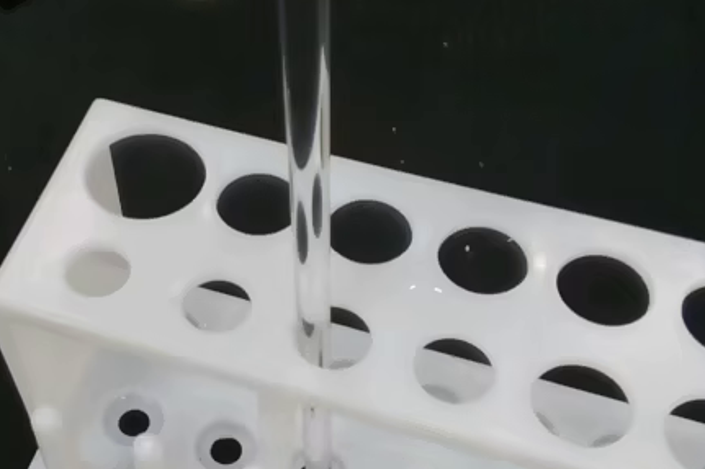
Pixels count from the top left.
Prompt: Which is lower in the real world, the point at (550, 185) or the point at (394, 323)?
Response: The point at (550, 185).

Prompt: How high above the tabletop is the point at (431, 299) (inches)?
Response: 3.5 inches.

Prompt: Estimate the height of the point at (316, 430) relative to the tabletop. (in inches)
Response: 1.8 inches.

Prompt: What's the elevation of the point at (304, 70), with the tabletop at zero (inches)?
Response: 6.5 inches.

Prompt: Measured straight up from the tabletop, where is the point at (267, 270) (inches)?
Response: 3.5 inches.

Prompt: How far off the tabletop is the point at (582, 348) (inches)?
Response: 3.5 inches.

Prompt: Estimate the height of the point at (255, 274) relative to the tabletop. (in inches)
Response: 3.5 inches.

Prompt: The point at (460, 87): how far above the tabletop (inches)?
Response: 0.0 inches.

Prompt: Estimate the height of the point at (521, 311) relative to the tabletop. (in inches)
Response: 3.5 inches.

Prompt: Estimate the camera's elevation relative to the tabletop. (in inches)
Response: 11.2 inches.

